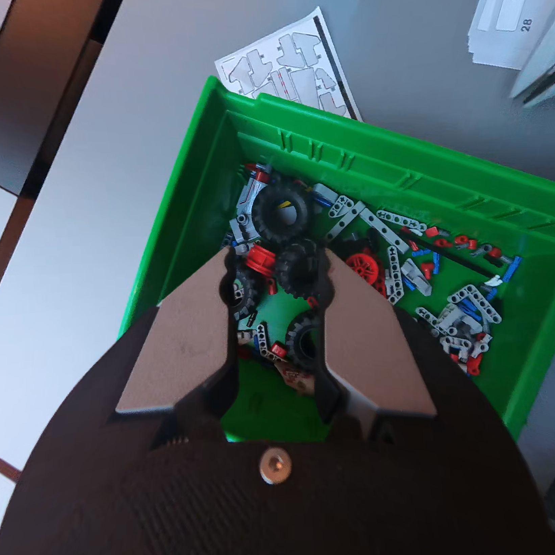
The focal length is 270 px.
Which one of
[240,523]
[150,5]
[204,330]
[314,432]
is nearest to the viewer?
[240,523]

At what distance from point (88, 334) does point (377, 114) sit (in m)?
0.369

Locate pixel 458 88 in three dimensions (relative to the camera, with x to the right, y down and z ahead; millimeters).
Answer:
(166, -173, 248)

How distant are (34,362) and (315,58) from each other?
1.413 ft

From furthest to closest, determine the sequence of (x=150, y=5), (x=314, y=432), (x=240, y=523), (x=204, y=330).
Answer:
1. (x=150, y=5)
2. (x=314, y=432)
3. (x=204, y=330)
4. (x=240, y=523)

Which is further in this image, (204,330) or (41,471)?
(204,330)

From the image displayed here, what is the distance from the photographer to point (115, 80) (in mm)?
280

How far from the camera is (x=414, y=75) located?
252 mm

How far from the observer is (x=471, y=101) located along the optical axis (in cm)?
24.8

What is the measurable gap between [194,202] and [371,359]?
168mm

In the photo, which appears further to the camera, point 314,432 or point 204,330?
point 314,432

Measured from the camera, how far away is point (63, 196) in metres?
0.290

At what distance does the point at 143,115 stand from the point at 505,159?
0.351 metres

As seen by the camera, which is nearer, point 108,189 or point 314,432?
point 314,432

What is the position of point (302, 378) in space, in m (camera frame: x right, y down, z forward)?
(0.022, 0.091, 0.245)

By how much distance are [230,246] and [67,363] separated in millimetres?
285

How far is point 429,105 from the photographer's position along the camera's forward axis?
252 millimetres

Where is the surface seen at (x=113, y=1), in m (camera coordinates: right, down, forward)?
(-0.170, -0.285, 0.280)

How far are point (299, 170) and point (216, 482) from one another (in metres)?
0.235

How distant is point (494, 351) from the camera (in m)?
0.236

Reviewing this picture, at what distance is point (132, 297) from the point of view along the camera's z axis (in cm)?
17.8

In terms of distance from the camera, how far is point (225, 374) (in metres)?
0.071

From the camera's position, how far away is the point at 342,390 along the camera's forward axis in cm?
6.8
